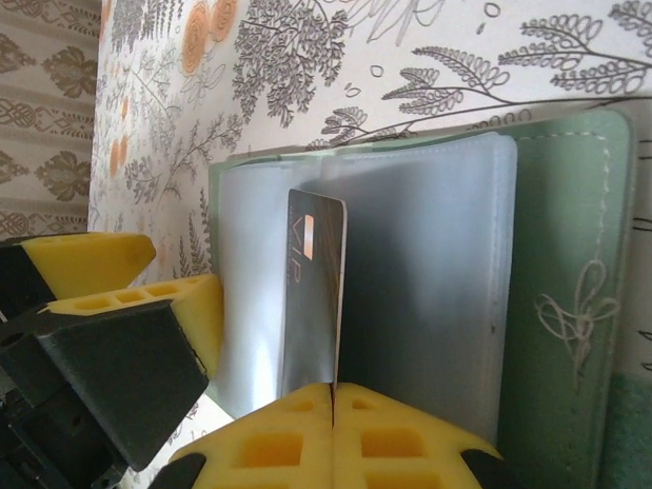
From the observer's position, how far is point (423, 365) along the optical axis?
0.090 metres

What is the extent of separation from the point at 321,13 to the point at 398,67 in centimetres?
4.7

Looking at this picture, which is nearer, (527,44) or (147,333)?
(527,44)

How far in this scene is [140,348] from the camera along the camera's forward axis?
13.0 cm

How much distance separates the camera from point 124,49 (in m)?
0.385

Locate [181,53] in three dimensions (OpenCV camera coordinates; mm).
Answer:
(-88, -117, 251)

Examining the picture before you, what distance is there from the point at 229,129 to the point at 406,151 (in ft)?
0.389

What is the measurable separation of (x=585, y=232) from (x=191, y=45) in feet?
0.774

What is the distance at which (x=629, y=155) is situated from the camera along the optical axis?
6.6cm

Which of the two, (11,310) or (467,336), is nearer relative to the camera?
(467,336)

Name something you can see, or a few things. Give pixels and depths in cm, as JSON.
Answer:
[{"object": "black credit card", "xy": [312, 300], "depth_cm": 10.9}, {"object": "opened card holder", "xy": [561, 300], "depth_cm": 7.3}]

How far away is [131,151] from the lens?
1.129 ft

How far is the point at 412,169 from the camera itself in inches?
3.65

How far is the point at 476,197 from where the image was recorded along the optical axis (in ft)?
0.260

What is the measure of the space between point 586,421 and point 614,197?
0.038m

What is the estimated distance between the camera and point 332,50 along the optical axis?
0.131m

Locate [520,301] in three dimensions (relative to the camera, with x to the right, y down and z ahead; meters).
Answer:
(0.038, 0.011, 0.079)

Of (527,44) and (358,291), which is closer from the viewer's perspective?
(527,44)
